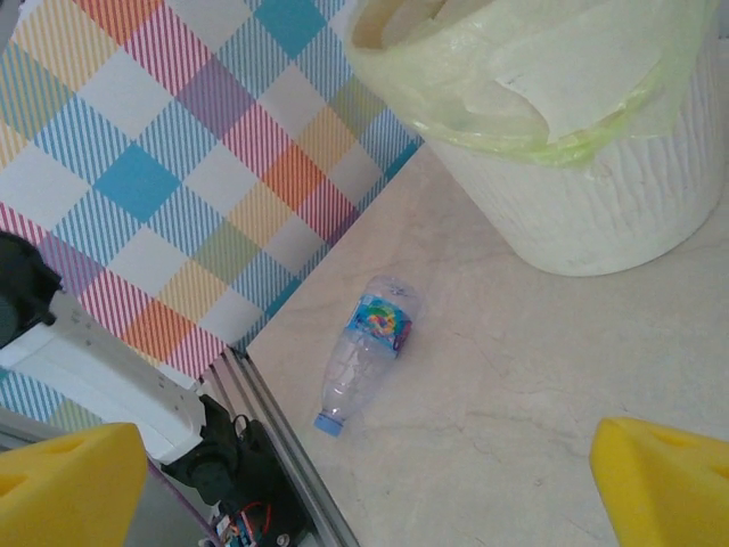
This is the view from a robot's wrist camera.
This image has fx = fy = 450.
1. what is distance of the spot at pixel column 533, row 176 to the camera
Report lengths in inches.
14 inches.
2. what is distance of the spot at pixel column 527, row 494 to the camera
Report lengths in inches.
15 inches.
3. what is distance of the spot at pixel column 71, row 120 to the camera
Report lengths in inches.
24 inches.
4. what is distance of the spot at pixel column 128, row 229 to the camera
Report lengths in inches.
27 inches.
